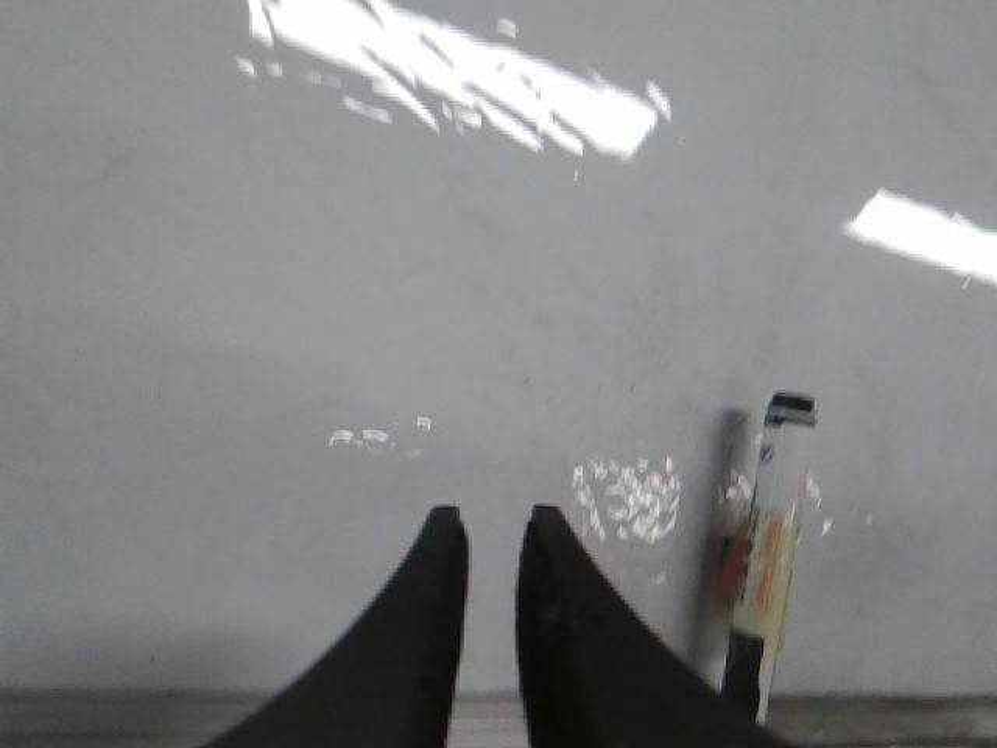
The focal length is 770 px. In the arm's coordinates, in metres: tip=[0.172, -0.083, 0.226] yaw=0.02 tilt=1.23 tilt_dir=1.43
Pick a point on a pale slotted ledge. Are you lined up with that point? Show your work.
Pale slotted ledge: pixel (53, 720)
Spot straight below the gripper: (496, 561)
Gap right in the image ≈ -0.056 m
Gap up in the image ≈ 0.018 m (measured in the arm's xy plane; from this camera angle, the point appears below the landing spot)
Image right, in the arm's axes = (cos(yaw), sin(yaw)) = (cos(0.02), sin(0.02)) = (1.000, 0.020)
Image up, in the arm's axes = (-sin(yaw), cos(yaw)) = (-0.020, 1.000)
Move = gap right · image right + gap up · image up = -0.056 · (1.000, 0.020) + 0.018 · (-0.020, 1.000) = (-0.056, 0.017) m
Goal = tip + move = (0.172, -0.083) + (-0.056, 0.017) = (0.116, -0.066) m
Length of the move = √((-0.056)² + 0.017²) = 0.059 m
Lined up (within 0.02 m)? 0.059 ≥ 0.02, so no
